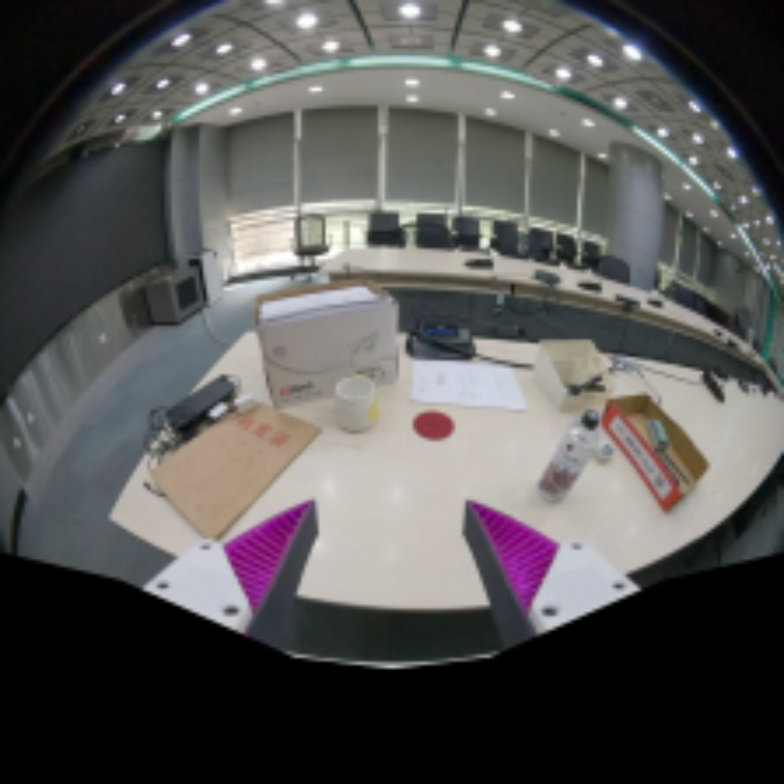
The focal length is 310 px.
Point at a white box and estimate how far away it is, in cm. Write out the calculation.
Pixel: (327, 344)
Endpoints: (263, 353), (397, 326)
Size in the image = sqrt((397 - 263)^2 + (353 - 326)^2) = 137 px
Real size: about 30.8 cm
Depth = focal length * real size / size in the image = 310 * 30.8 / 137 = 69.7 cm
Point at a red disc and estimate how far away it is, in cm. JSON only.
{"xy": [435, 425], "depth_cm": 66.9}
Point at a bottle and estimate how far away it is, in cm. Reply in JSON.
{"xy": [568, 460], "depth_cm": 43.4}
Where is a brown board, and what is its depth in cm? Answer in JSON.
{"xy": [232, 463], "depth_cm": 54.8}
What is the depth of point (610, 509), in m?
0.460
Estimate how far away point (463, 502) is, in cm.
50.6
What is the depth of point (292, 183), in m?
3.934
